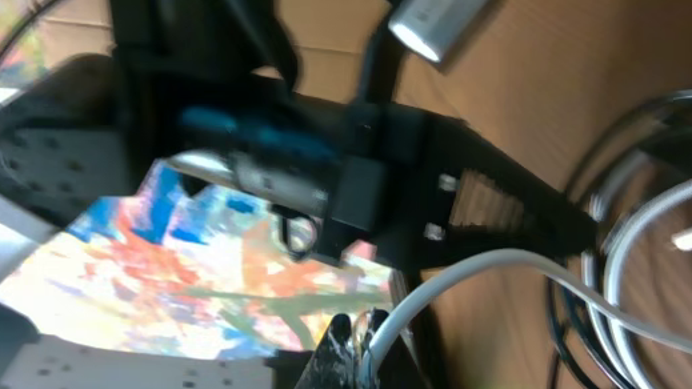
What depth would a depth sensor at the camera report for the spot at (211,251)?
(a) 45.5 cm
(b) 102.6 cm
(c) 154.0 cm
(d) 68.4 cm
(b) 102.6 cm
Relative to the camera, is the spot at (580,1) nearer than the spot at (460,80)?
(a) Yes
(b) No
(a) Yes
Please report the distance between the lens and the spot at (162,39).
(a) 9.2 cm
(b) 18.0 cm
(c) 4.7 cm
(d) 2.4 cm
(b) 18.0 cm
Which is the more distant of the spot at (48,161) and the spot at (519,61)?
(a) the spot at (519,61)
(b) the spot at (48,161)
(a) the spot at (519,61)
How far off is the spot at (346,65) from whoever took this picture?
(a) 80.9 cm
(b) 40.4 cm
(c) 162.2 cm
(a) 80.9 cm
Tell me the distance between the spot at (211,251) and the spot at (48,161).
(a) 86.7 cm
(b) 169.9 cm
(a) 86.7 cm
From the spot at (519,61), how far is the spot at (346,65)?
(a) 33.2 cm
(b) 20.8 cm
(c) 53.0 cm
(c) 53.0 cm
